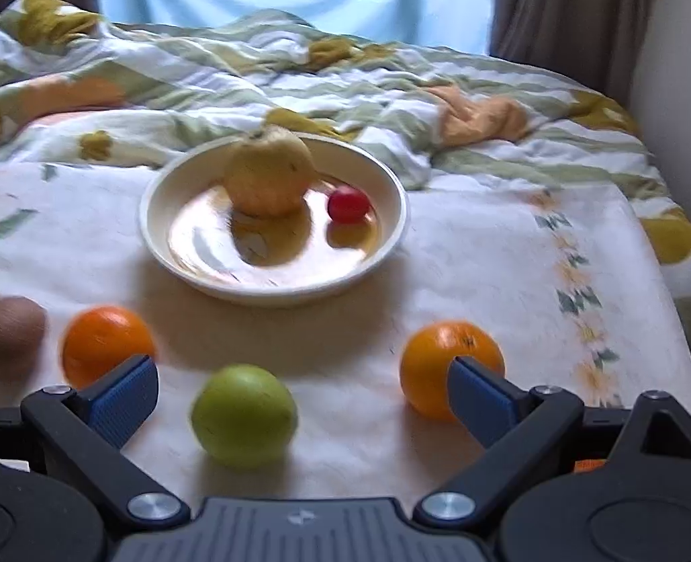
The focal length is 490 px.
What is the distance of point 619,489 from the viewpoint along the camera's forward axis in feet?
0.19

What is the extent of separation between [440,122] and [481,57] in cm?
52.8

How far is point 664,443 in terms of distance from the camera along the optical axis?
77mm

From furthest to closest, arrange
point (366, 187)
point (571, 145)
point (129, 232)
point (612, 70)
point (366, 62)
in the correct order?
point (612, 70) > point (366, 62) > point (571, 145) > point (366, 187) > point (129, 232)

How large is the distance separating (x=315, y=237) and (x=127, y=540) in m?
0.33

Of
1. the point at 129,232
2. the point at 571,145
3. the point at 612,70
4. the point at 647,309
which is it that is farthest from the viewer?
the point at 612,70

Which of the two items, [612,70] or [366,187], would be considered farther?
[612,70]

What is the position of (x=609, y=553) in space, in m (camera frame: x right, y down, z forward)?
(0.032, 0.033, 0.047)

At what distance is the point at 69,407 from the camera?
0.287 feet

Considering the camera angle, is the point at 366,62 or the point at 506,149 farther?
the point at 366,62

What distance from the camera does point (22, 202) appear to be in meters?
0.40

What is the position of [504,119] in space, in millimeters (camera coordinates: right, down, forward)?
(313, -305, 904)

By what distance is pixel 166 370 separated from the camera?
285 mm

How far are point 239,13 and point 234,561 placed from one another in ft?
5.49

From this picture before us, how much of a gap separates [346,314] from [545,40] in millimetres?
1298

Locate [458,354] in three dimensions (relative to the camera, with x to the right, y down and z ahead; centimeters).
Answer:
(5.8, 3.8, 25.3)

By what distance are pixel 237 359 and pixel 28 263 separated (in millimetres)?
198

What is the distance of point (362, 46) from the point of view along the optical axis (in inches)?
48.13

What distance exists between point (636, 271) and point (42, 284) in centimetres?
46.5

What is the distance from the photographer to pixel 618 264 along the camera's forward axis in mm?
372

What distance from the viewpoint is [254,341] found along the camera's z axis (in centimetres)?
30.7

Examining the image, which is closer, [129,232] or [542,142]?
[129,232]

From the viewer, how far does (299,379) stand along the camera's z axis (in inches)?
11.39
